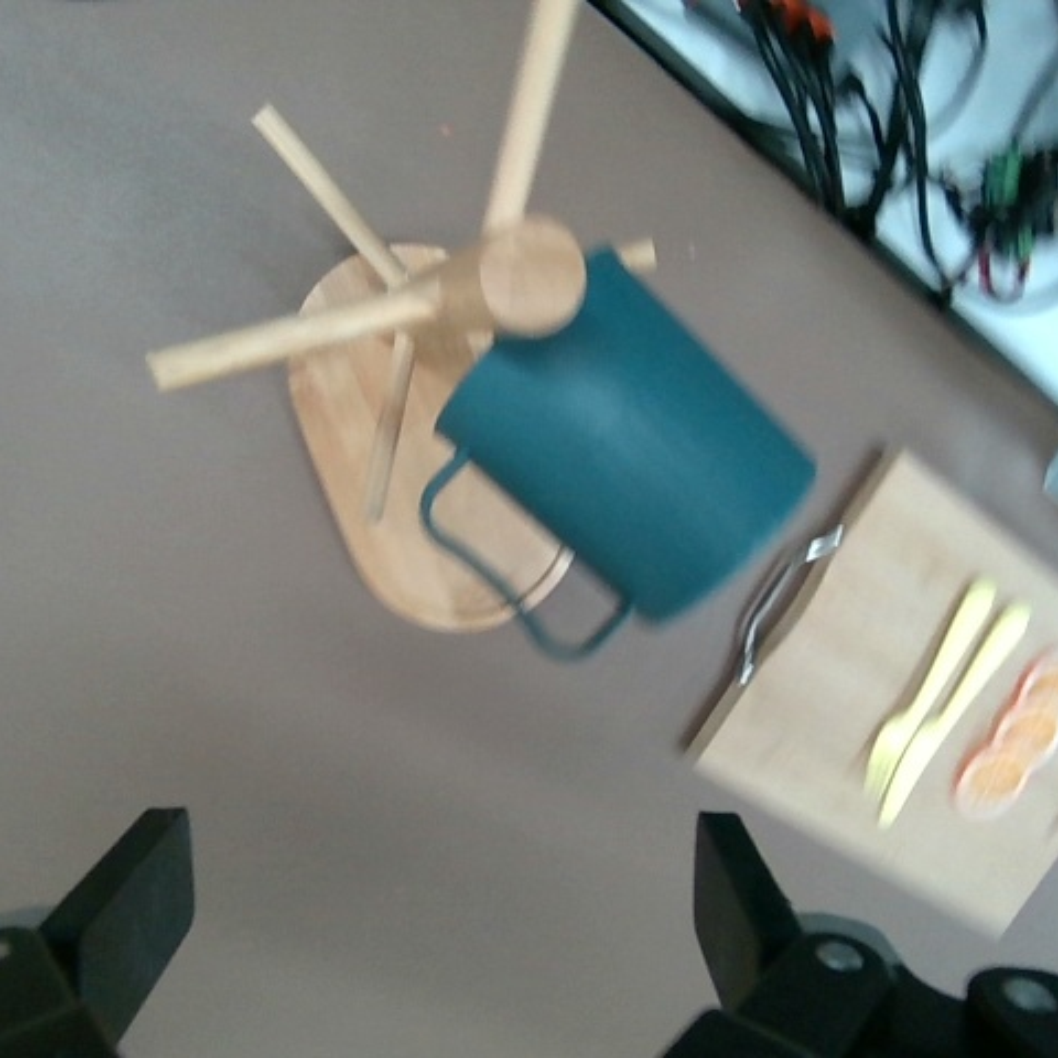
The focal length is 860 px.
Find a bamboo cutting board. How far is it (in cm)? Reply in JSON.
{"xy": [785, 739], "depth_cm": 56.8}
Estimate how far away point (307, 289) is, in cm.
45.1
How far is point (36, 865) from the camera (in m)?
0.48
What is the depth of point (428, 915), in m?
0.55
